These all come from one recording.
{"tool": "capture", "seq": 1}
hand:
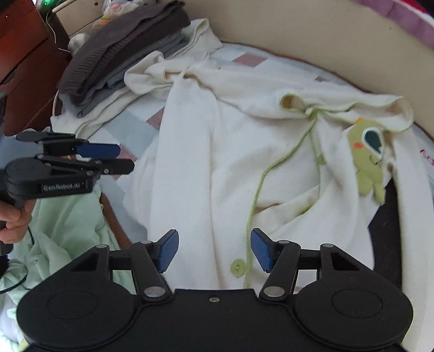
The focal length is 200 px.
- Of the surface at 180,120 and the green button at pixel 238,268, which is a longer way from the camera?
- The surface at 180,120.
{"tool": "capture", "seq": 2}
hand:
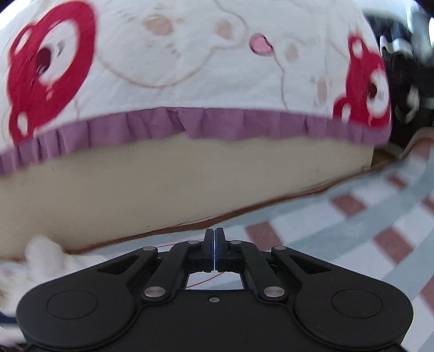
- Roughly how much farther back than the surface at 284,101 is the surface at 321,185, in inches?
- Approx. 3.5 inches.
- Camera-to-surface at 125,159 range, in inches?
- Approx. 12.9 inches.
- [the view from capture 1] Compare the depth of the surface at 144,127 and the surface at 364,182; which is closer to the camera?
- The surface at 364,182.
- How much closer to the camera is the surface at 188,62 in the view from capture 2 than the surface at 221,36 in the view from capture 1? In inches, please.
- 9.1 inches.
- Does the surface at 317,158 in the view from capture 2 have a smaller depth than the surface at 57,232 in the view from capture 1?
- No.
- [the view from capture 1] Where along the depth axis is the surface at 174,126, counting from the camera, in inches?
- Approx. 11.9 inches.
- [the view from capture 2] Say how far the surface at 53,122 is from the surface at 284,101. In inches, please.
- Approx. 16.1 inches.
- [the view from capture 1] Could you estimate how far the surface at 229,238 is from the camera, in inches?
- Approx. 8.7 inches.
